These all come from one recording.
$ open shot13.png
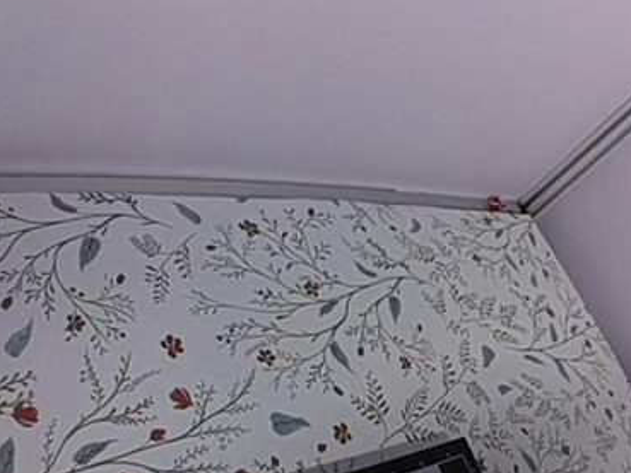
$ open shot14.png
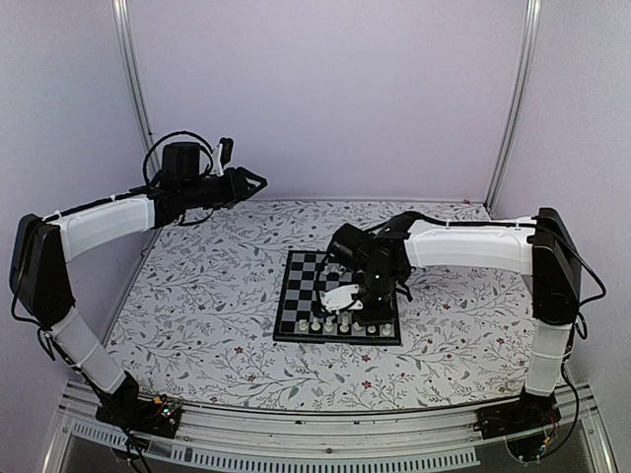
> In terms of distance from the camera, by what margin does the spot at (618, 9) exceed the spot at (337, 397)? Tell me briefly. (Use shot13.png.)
Close to 0.107 metres.
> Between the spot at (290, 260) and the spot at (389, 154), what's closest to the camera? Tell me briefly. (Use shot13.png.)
The spot at (290, 260), by the look of it.
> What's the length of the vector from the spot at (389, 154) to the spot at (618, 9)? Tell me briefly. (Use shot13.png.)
Around 0.308 metres, point to point.
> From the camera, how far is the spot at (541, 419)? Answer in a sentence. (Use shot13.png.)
The spot at (541, 419) sits about 0.550 metres away.
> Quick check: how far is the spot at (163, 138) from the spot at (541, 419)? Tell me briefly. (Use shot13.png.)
Roughly 0.457 metres in a straight line.
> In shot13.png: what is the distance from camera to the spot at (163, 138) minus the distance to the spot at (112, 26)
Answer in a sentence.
The gap is 0.114 metres.
